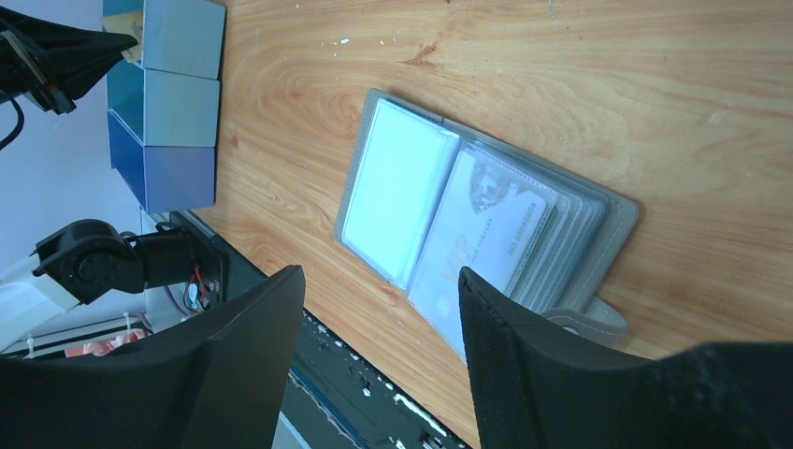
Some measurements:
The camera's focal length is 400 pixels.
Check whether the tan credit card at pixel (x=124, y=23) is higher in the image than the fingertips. Yes.
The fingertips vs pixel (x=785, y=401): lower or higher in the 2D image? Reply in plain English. The fingertips are higher in the 2D image.
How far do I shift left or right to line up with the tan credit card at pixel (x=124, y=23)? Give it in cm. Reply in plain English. The lateral move that lines the hand up with the tan credit card at pixel (x=124, y=23) is 26.9 cm left.
